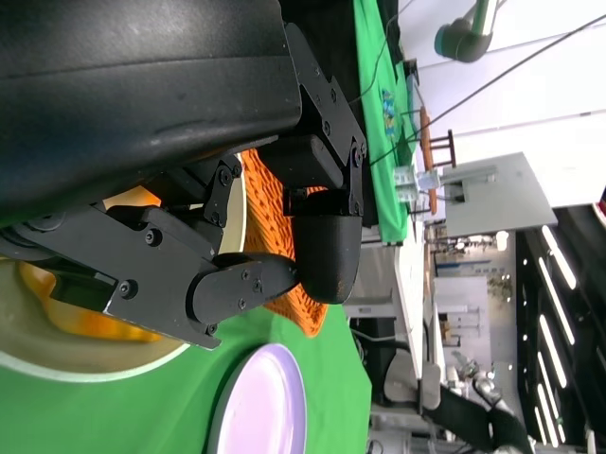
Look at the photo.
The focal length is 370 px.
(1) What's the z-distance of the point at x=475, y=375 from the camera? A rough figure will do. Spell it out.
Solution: two hundred forty-one centimetres
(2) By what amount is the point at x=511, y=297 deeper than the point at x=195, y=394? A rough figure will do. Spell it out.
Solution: four hundred fifty-eight centimetres
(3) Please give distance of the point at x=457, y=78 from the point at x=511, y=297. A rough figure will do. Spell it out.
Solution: four hundred one centimetres
